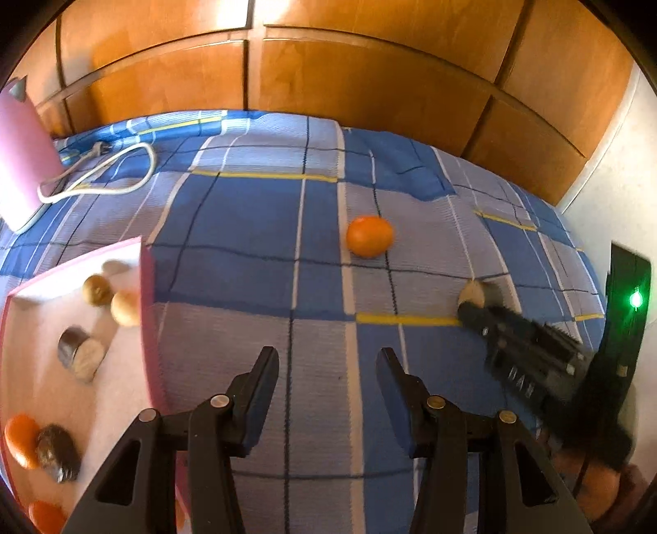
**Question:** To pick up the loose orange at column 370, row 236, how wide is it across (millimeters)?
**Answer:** 40 millimeters.

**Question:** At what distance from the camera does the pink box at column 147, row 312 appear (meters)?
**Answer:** 0.131 meters.

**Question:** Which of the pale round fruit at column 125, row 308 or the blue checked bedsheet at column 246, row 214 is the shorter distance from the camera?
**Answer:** The pale round fruit.

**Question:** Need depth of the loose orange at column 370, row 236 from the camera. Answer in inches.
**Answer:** 7.5 inches.

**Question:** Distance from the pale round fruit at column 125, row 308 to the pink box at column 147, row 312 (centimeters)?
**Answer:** 1.7 centimeters.

